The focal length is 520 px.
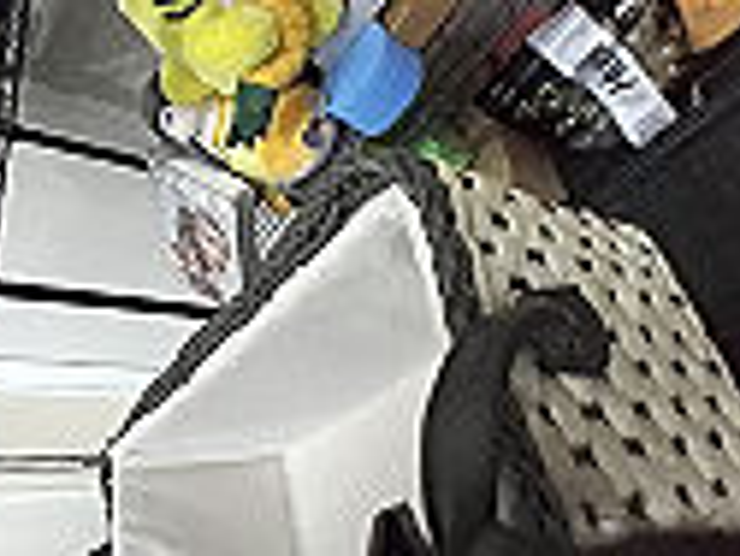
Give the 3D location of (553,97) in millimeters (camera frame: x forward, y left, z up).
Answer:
(692, -241, 238)

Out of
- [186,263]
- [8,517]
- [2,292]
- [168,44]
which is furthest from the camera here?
[8,517]

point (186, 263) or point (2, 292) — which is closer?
point (2, 292)

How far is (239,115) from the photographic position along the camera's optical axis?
576 millimetres

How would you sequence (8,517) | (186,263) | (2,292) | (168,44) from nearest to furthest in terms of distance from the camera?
(168,44) < (2,292) < (186,263) < (8,517)

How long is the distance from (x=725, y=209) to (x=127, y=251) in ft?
4.168

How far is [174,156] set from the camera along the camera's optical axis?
0.759 m

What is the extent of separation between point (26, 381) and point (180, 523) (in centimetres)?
159.4

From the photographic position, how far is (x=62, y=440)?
8.936 ft

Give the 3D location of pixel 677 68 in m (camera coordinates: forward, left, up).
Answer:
(0.677, -0.392, 0.268)

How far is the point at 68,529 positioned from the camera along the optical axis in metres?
2.639

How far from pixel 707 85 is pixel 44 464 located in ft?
10.316

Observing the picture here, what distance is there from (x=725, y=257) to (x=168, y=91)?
2.884 feet

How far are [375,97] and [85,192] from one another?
80.5 centimetres

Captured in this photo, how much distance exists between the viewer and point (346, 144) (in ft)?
2.170

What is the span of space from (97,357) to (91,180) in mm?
809

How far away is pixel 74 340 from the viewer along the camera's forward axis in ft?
5.078

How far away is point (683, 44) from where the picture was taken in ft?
2.196

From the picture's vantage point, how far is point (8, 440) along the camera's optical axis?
8.396ft

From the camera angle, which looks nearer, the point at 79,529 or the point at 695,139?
the point at 695,139

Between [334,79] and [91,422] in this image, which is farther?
[91,422]

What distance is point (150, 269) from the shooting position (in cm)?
136.8

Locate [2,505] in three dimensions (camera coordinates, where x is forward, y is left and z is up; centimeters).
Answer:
(247.8, 183.3, -114.0)
